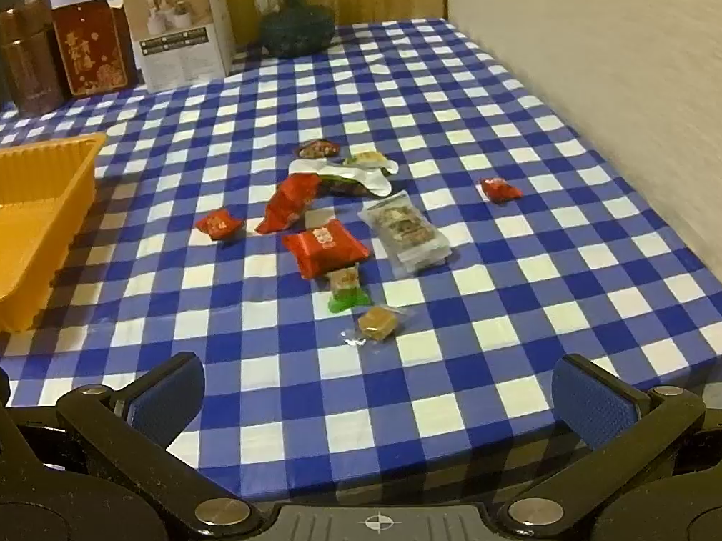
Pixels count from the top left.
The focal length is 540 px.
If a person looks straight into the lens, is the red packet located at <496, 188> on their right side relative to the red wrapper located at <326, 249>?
no

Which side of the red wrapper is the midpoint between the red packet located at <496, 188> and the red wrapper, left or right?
right

